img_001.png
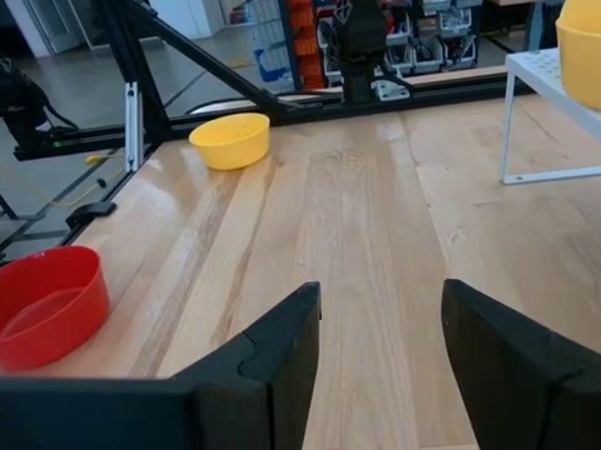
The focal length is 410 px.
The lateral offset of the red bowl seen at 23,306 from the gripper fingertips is 31 cm to the left.
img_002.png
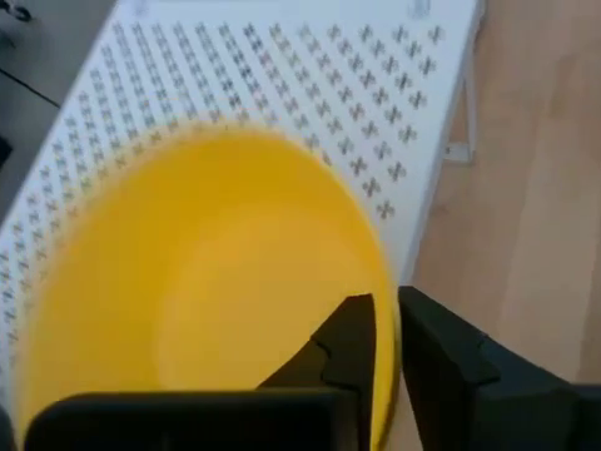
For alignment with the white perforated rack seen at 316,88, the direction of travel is left.
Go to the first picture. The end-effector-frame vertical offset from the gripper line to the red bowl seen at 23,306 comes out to 15 cm down.
